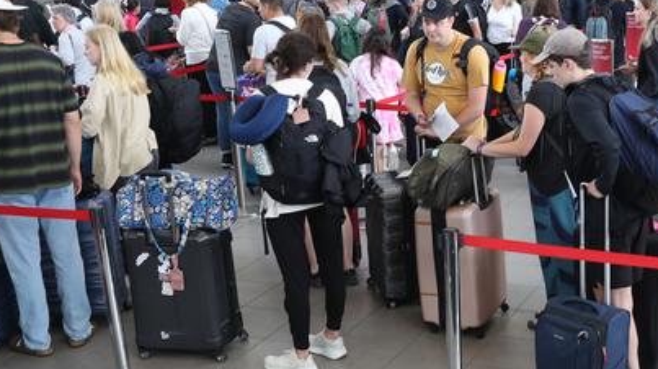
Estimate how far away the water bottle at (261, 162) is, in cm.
438.7
